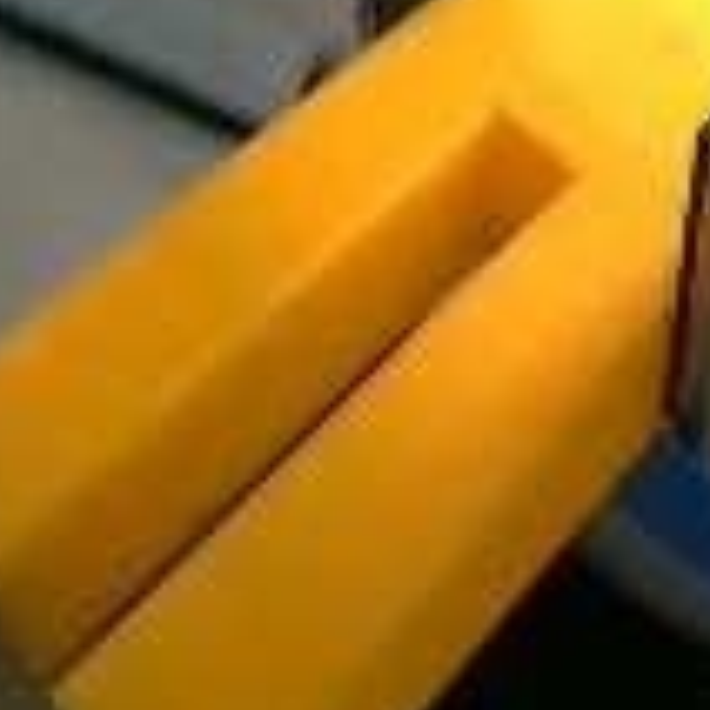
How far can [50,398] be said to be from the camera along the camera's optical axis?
0.390ft

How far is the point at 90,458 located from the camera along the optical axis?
11.4 centimetres

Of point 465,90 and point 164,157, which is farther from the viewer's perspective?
point 164,157

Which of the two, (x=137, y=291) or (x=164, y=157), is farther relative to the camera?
(x=164, y=157)

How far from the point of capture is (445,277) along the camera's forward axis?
13.8 cm

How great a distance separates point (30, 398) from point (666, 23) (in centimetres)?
8.6

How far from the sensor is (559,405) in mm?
109

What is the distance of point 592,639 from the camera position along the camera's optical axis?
15.3 centimetres

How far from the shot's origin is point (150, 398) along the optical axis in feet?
0.383

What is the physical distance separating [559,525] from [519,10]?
55mm

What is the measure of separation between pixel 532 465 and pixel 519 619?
5.8 cm

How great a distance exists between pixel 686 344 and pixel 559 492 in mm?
18

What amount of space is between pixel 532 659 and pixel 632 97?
67 mm

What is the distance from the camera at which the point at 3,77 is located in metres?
0.327

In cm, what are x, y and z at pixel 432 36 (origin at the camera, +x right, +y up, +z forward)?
(1.1, 3.1, 14.0)

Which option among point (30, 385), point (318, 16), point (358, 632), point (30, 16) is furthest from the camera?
point (318, 16)

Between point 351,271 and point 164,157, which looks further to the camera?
point 164,157

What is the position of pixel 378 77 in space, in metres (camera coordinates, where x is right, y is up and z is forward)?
(0.003, 0.027, 0.137)

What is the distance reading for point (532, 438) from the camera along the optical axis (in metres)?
0.108

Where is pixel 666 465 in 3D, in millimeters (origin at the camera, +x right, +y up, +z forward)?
(92, -24, 299)

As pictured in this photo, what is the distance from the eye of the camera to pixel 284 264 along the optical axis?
12.3 cm

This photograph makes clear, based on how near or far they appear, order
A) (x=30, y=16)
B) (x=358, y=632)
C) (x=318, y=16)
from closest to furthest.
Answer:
(x=358, y=632) → (x=30, y=16) → (x=318, y=16)
